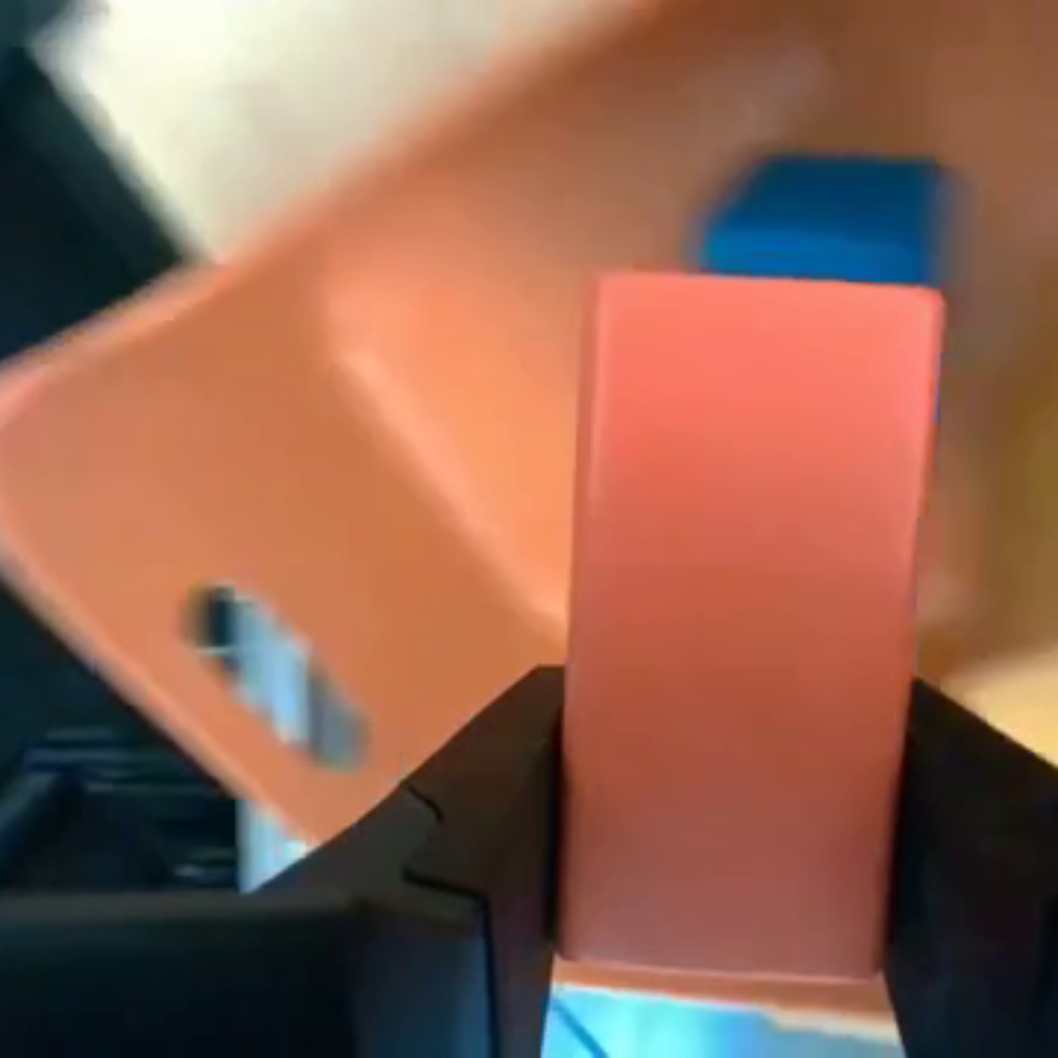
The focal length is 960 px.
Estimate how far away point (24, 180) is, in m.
0.212
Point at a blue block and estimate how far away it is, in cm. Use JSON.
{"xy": [830, 218], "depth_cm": 11.5}
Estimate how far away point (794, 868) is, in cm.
8.3
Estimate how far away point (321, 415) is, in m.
0.194
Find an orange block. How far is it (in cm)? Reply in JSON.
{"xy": [759, 377], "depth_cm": 7.9}
